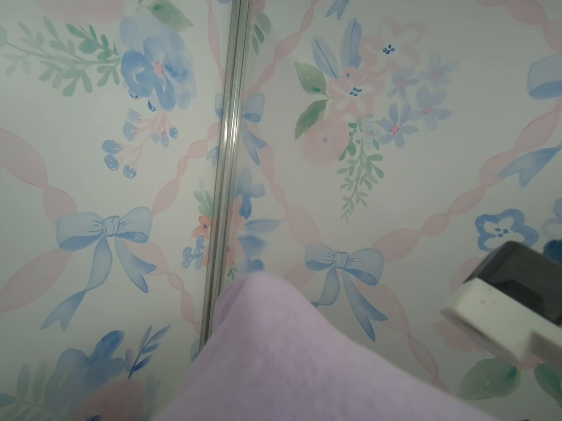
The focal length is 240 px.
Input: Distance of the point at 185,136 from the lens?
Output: That's 46.1 centimetres.
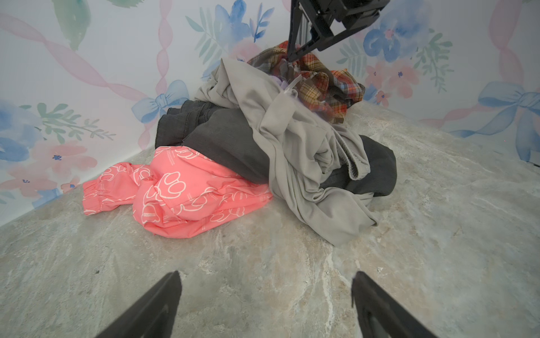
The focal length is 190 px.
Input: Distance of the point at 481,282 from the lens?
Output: That's 25.2 centimetres.
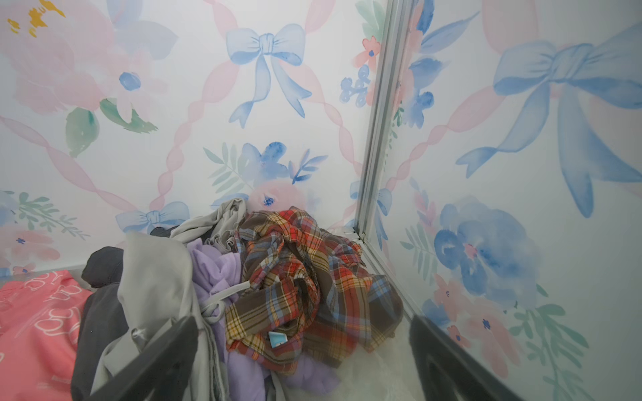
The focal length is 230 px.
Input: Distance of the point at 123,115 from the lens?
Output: That's 40.4 centimetres.
